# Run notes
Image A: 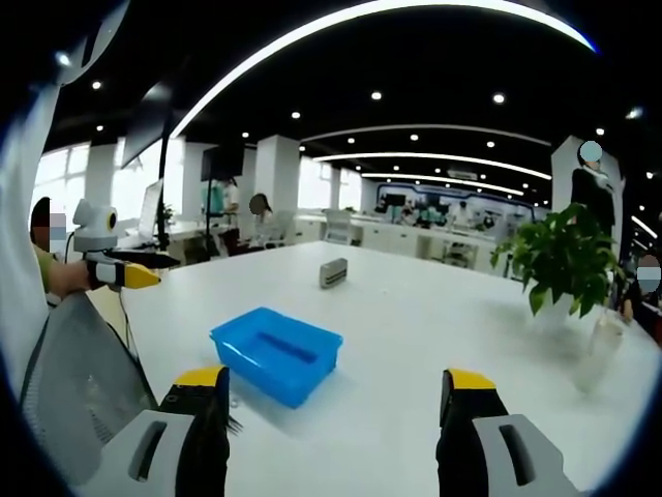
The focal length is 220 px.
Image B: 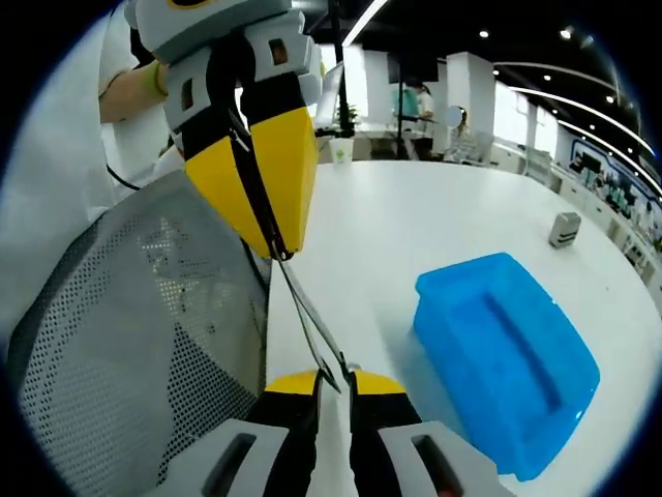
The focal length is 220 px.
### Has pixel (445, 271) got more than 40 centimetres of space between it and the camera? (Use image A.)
yep

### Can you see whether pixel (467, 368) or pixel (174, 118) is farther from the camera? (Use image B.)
pixel (467, 368)

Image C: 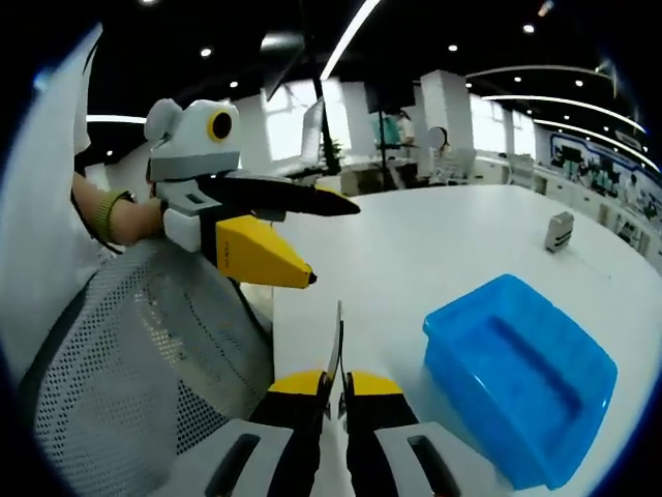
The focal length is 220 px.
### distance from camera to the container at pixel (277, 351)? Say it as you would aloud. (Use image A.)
thirty-three centimetres

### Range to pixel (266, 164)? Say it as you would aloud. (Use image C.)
three hundred sixty-one centimetres

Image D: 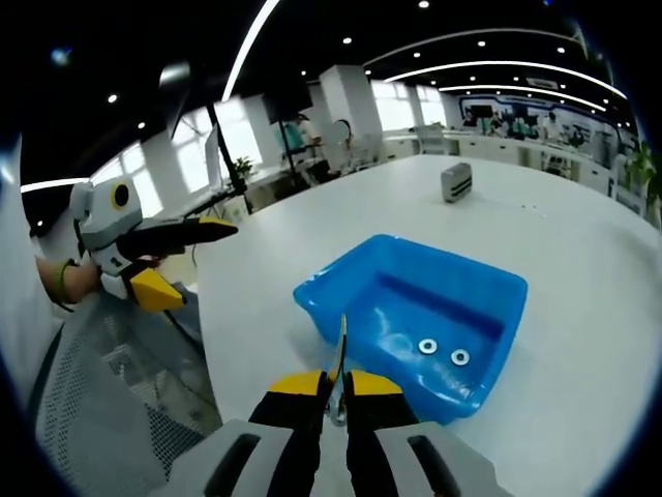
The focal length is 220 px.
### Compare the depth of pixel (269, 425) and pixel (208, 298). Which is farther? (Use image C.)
pixel (208, 298)

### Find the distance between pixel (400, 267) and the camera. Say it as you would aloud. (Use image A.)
eighty-nine centimetres

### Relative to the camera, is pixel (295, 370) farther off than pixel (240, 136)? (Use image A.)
nope

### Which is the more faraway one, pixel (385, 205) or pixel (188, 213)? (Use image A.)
pixel (385, 205)

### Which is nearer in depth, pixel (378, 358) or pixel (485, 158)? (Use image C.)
pixel (378, 358)

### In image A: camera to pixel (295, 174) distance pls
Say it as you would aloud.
four hundred nine centimetres

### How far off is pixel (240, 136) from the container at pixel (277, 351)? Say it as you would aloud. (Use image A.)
four hundred seventy-three centimetres

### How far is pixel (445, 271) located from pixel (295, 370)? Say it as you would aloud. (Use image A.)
eighty-one centimetres

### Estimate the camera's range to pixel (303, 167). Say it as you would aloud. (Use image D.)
two hundred one centimetres

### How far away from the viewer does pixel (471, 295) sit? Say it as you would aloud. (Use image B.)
eighteen centimetres

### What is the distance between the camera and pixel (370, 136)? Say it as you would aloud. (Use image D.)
two hundred ten centimetres

